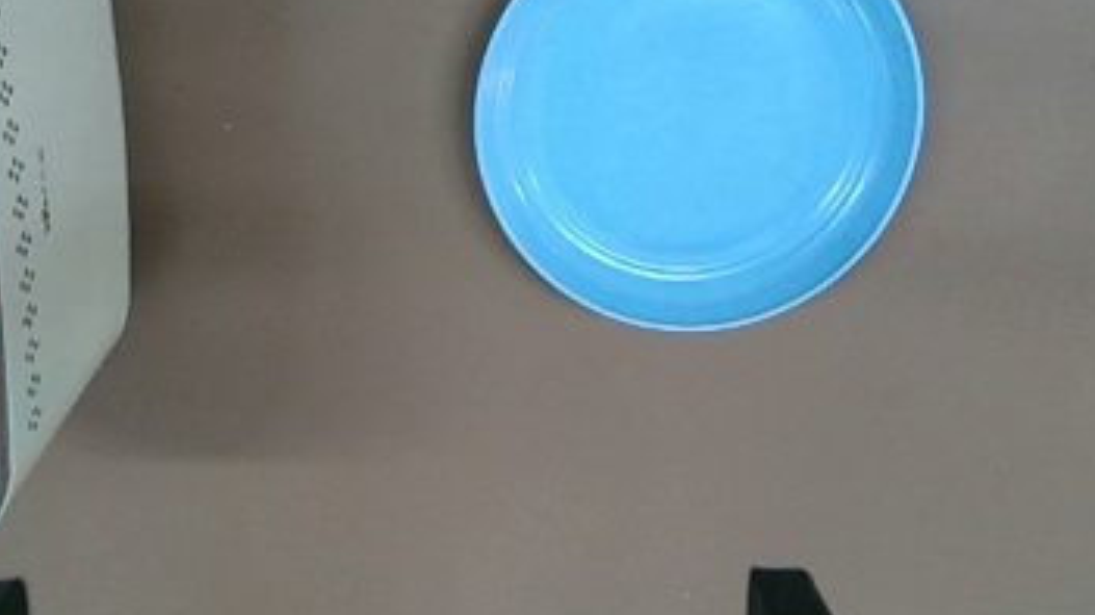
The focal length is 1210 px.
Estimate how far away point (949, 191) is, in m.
0.567
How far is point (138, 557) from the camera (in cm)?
61.1
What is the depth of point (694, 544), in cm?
61.3
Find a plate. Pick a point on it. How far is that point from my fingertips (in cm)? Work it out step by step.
Where the fingertips would meet: pixel (399, 602), depth: about 16.4 cm
Plate: pixel (697, 117), depth: about 55.0 cm
Forward = object depth - fingertip depth = 55.0 - 16.4 = 38.6 cm
Right of the fingertips: about 11.1 cm
Down from the fingertips: about -7.5 cm
Total distance = sqrt(forward^2 + right^2 + down^2) = sqrt(38.6^2 + 11.1^2 + (-7.5)^2) = 40.9 cm
